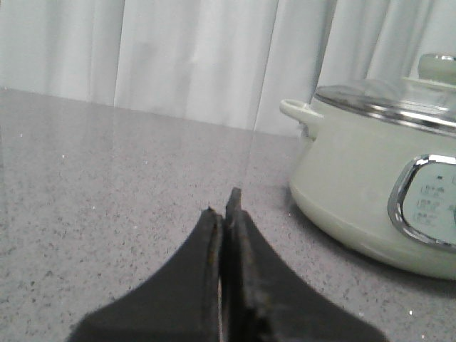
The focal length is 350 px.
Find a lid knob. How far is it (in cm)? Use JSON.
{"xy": [436, 66], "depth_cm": 35.2}
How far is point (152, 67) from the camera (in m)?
0.76
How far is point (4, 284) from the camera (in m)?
0.23
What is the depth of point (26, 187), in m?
0.36
